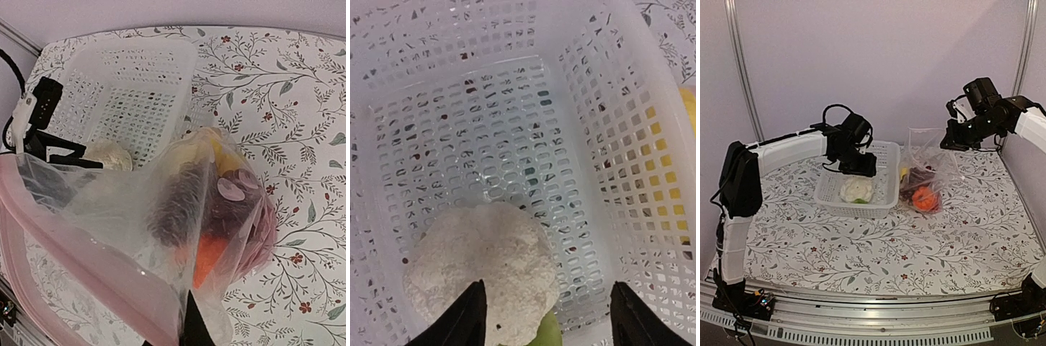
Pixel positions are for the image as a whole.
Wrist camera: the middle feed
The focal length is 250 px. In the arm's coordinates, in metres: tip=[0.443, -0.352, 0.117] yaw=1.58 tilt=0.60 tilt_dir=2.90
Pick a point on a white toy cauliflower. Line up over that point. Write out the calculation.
White toy cauliflower: pixel (482, 267)
Going straight down, the gripper lands at: (535, 265)
Gap right in the picture ~ -0.032 m
Gap up in the picture ~ 0.001 m
Picture right, in the arm's axes = (cos(yaw), sin(yaw)) = (cos(1.58), sin(1.58)) = (-0.009, 1.000)
Picture up, in the arm's axes = (-sin(yaw), cos(yaw)) = (-1.000, -0.009)
Move = gap right * picture right + gap up * picture up = -0.032 * (-0.009, 1.000) + 0.001 * (-1.000, -0.009) = (-0.001, -0.032) m
New position = tip + move = (0.443, -0.352) + (-0.001, -0.032) = (0.442, -0.384) m
Distance to move = sqrt((-0.001)**2 + (-0.032)**2) = 0.032 m
Lined up before moving (within 0.02 m)? 0.032 >= 0.02, so no
